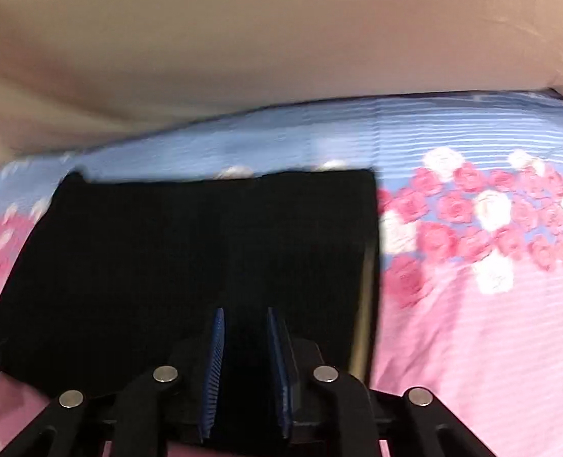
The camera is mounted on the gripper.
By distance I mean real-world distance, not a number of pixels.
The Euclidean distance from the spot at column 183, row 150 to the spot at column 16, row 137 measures 29 cm.
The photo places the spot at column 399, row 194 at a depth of 26 cm.
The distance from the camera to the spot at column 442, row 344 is 17 cm.
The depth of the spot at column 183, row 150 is 35 cm.
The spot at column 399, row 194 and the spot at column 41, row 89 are 38 cm apart.
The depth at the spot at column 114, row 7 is 15 cm.
